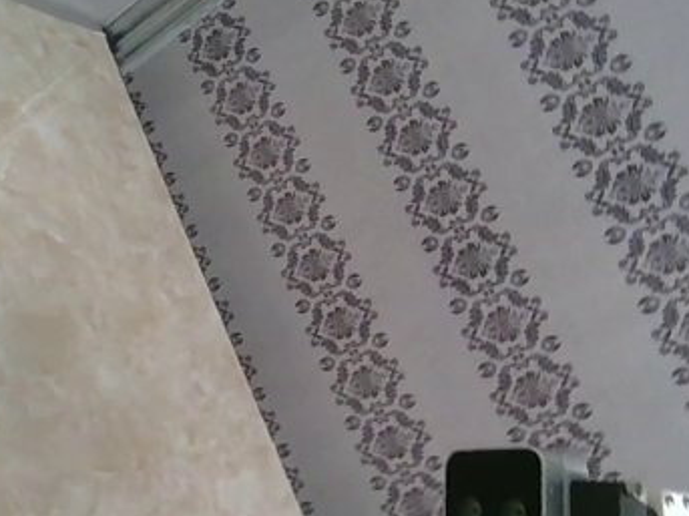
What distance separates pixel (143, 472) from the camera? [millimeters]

504 millimeters

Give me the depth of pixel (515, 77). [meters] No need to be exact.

0.70 meters

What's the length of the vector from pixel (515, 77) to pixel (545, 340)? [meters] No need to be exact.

0.22 meters

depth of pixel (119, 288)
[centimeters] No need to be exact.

58 centimeters

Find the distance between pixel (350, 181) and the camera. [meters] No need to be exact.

0.74 meters

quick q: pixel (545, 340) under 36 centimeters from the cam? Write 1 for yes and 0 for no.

0

